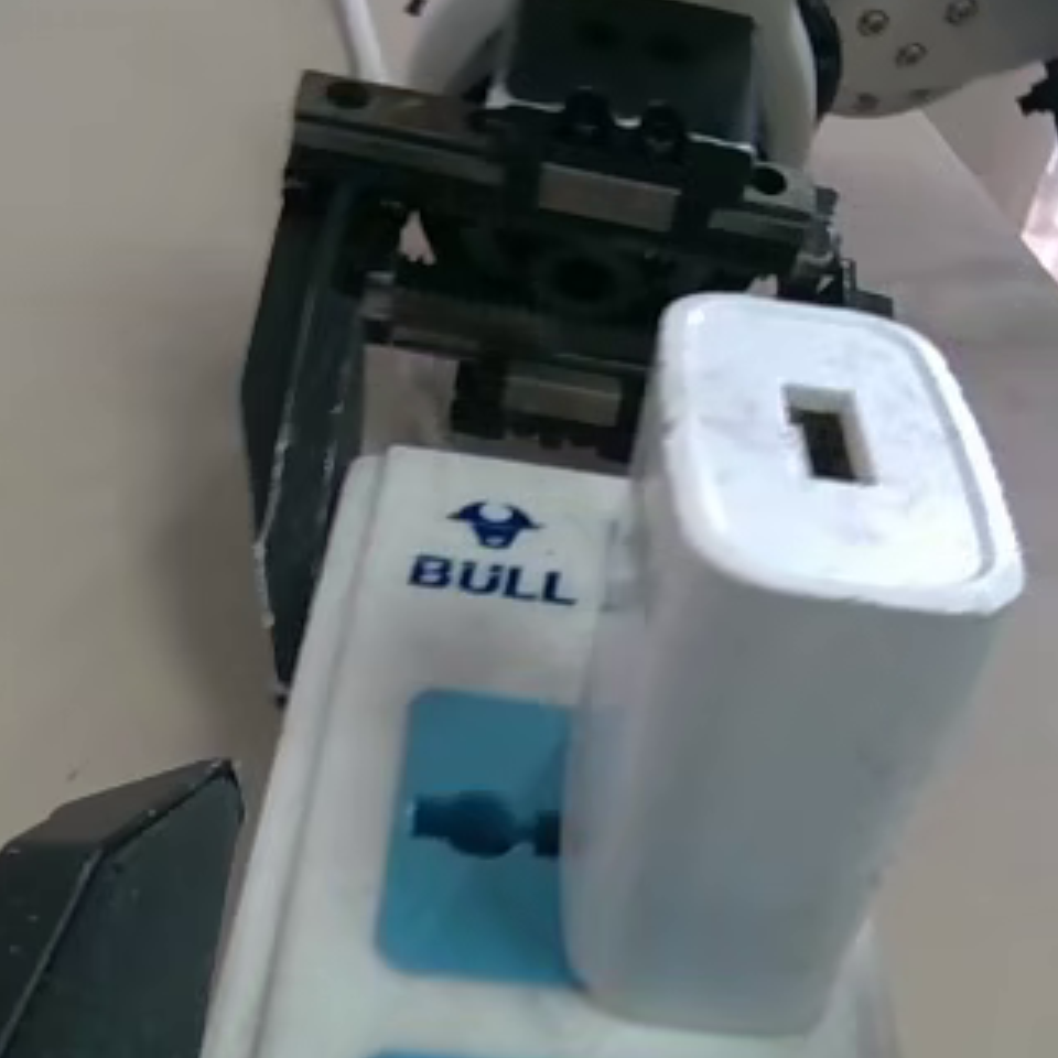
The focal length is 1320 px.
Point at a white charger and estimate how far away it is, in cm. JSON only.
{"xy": [788, 689], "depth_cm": 8.7}
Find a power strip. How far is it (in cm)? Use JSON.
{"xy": [471, 907], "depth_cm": 11.3}
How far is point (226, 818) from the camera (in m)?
0.104
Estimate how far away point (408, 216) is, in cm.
18.6
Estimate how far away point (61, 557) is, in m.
0.193
